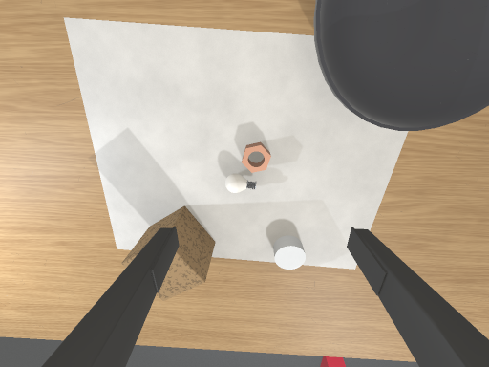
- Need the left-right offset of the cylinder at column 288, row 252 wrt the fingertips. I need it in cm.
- 5.2 cm right.
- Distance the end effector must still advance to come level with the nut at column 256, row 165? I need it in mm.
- 161 mm.
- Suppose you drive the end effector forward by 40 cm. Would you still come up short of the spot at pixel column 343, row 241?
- No.
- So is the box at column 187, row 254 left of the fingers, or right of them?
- Left.
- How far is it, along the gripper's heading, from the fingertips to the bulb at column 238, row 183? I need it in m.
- 0.149 m.
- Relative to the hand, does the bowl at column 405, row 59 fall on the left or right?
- Right.
